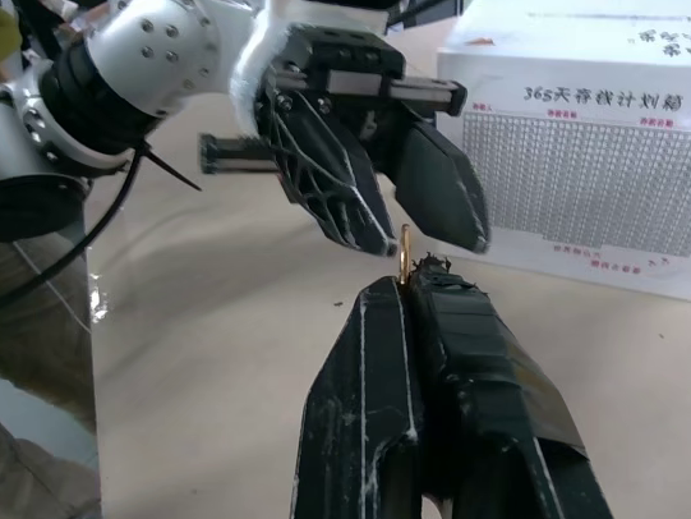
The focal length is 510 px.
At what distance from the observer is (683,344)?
0.27 metres

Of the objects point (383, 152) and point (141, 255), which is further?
point (141, 255)

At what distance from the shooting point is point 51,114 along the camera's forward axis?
0.26 meters

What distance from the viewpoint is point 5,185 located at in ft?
0.86

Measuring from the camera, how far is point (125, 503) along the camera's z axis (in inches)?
9.73

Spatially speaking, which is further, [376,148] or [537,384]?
[376,148]

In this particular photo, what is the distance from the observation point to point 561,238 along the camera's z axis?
0.30 metres

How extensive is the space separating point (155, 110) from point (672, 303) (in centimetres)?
30.9

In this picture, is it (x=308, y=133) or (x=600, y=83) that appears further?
(x=600, y=83)

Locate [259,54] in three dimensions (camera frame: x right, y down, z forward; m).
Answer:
(-0.032, -0.076, 0.186)

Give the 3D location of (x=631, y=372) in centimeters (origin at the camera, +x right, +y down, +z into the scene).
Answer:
(15.3, 6.0, 26.5)

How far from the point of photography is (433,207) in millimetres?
168

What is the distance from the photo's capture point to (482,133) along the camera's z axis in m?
0.28

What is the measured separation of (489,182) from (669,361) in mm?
137

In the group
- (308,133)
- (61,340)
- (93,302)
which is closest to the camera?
(308,133)

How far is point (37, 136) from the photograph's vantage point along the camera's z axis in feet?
0.86

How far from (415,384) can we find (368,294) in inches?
0.86

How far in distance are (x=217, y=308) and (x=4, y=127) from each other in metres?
0.15

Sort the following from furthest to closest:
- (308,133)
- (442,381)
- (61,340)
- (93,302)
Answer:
(61,340) → (93,302) → (308,133) → (442,381)

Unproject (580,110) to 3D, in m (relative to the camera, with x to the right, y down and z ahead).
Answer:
(0.118, -0.075, 0.248)

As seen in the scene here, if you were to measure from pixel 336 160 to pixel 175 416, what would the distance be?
192 mm

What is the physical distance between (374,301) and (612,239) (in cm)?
25.4

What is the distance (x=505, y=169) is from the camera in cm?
28.4
